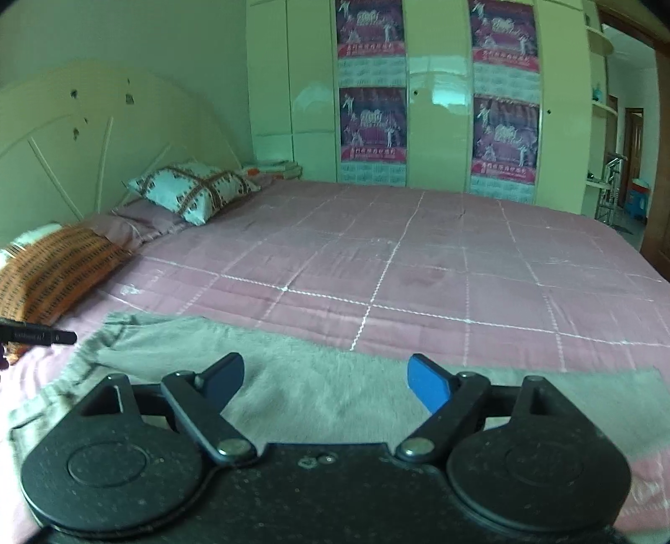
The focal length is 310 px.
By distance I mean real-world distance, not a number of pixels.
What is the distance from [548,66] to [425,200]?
1.24m

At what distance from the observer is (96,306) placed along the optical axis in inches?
20.63

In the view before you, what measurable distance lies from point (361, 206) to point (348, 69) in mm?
1109

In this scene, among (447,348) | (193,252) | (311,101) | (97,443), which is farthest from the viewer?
(311,101)

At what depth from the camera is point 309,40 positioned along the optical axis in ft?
4.71

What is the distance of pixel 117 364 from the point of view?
35.6 cm

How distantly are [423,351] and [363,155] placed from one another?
157.2cm

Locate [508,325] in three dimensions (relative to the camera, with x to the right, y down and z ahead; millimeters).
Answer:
(272, 61, 417)

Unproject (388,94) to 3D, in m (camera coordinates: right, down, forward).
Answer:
(0.330, -1.057, 1.484)

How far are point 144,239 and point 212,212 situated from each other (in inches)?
9.45

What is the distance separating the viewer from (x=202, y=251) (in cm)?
70.3

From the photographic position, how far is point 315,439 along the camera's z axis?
286 millimetres

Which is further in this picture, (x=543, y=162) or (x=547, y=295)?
(x=543, y=162)

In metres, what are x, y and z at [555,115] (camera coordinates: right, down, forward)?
(1.238, -0.931, 1.185)

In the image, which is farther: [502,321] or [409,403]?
[502,321]

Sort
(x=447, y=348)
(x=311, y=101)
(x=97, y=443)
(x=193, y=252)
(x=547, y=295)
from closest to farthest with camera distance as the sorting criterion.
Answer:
(x=97, y=443) < (x=447, y=348) < (x=547, y=295) < (x=193, y=252) < (x=311, y=101)

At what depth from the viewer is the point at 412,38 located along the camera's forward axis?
49.75 inches

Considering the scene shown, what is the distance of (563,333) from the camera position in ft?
1.25

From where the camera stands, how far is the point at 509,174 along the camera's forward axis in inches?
57.46

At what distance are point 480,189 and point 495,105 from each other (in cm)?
50.1

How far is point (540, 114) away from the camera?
122.2 cm

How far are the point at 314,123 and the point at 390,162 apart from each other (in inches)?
20.39

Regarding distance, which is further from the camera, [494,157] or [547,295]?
[494,157]
